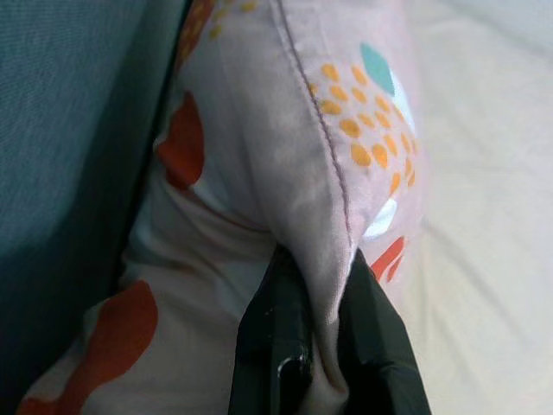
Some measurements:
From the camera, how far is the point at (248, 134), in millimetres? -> 96 mm
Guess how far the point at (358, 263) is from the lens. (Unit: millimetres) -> 74 mm
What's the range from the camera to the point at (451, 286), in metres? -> 0.480 m
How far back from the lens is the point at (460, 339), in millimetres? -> 465 mm
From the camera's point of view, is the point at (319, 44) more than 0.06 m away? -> yes
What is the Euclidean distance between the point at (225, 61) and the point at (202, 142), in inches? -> 1.1 in
